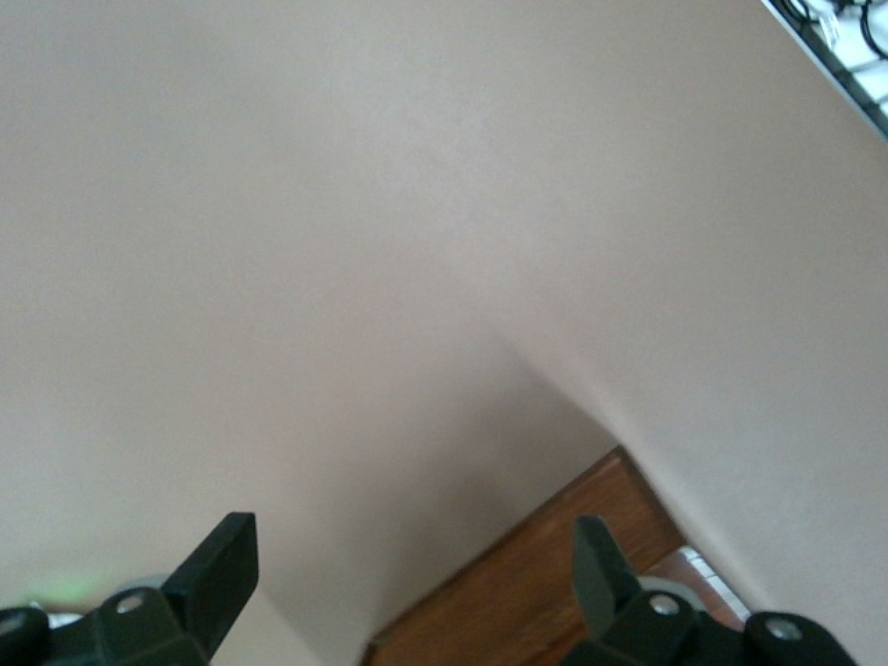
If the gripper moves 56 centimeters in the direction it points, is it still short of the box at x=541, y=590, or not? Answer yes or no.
no
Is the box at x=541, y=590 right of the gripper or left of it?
right
